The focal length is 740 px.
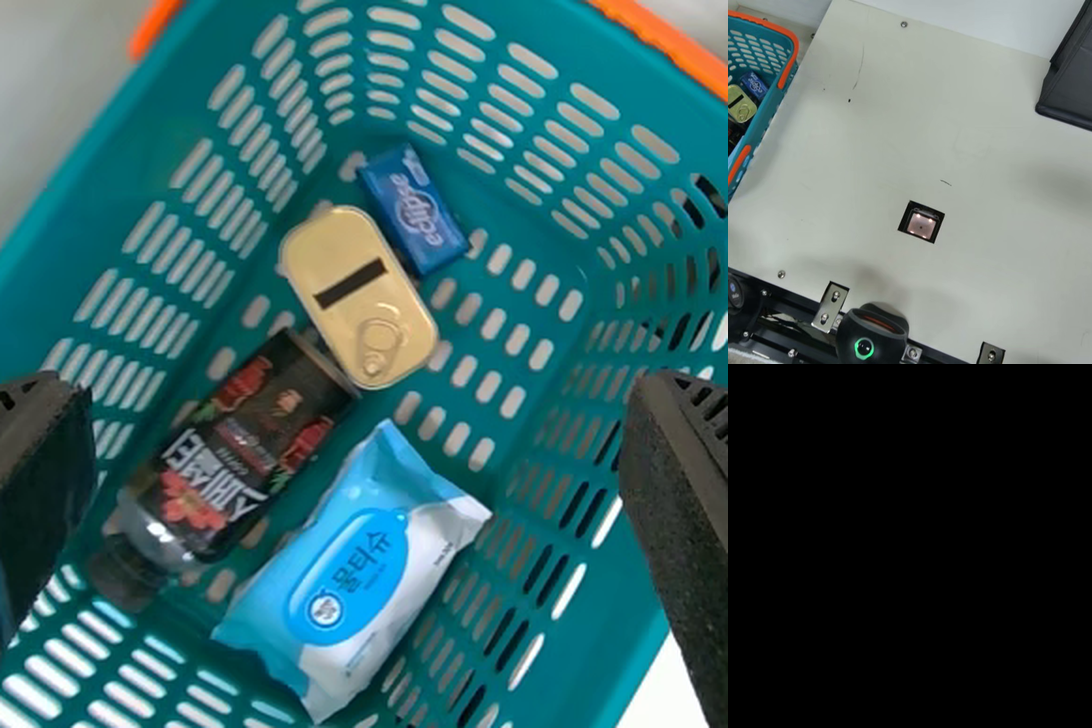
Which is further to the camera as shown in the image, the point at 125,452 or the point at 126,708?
the point at 125,452

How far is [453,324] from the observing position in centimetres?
45.4

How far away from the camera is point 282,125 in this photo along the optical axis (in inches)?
14.51

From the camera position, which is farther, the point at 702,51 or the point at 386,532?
the point at 386,532

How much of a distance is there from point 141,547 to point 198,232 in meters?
0.162

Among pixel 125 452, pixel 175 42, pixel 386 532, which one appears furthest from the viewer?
pixel 125 452

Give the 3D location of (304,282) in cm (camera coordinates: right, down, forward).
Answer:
(-3.2, -4.5, 40.4)

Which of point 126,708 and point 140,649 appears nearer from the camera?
point 126,708

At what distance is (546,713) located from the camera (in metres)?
0.270

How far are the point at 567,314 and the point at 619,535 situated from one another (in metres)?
0.195

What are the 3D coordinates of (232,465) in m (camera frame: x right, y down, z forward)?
(-0.066, 0.051, 0.378)

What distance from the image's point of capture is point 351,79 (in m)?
0.389

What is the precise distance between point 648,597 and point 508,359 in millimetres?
217

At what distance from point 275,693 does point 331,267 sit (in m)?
0.238

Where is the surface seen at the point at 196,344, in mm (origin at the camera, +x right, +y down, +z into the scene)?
(-96, -11, 432)

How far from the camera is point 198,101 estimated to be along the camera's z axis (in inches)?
11.18

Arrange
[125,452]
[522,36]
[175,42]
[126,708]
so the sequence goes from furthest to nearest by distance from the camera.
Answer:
[125,452] > [126,708] > [522,36] > [175,42]

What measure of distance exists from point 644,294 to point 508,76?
140mm

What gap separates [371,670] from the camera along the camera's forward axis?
391 millimetres

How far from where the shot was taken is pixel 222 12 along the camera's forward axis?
0.263 meters

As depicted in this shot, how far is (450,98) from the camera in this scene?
38.4 centimetres

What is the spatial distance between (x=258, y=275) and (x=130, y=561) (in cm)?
17.6

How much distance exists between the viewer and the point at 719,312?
314 mm
